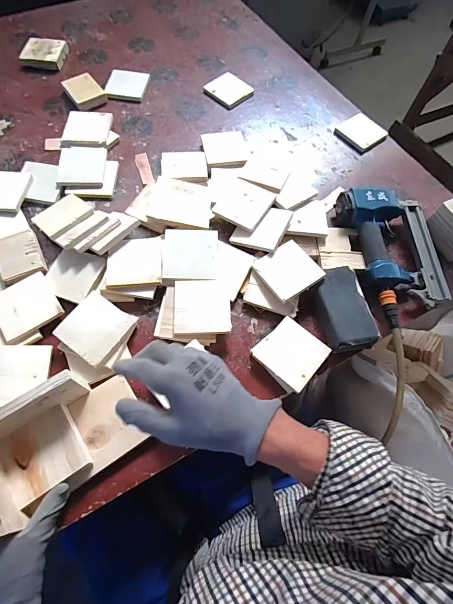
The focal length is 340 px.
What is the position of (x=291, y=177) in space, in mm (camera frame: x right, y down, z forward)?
(132, -252, 686)

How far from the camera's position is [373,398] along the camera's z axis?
0.644 metres

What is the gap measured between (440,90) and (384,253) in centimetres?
121.3

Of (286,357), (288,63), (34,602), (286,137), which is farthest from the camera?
(288,63)

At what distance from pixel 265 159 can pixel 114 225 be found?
34.2 cm

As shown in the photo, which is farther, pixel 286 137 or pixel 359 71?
pixel 359 71

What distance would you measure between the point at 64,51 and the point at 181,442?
96.3 centimetres

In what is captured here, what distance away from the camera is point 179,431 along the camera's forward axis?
31.8 centimetres

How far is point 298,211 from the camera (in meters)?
0.638

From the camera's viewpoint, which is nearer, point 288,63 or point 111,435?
point 111,435

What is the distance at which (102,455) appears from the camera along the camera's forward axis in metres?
0.454

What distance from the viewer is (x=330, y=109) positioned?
810 mm

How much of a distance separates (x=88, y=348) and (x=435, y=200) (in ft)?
2.415

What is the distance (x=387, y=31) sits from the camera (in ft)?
6.449

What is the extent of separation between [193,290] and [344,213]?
0.319 metres

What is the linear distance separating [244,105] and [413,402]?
2.375ft

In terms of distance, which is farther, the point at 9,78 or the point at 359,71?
the point at 359,71

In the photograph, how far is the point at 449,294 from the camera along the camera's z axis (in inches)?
22.82

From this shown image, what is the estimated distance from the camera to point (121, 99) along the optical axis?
77.7cm

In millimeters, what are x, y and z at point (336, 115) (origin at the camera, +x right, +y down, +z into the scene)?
(260, -441, 800)

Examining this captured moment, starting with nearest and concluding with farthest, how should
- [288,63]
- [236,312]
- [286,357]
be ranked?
[286,357]
[236,312]
[288,63]

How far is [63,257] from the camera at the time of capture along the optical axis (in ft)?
1.911

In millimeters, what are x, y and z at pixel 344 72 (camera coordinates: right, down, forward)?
(667, -1298, 1914)
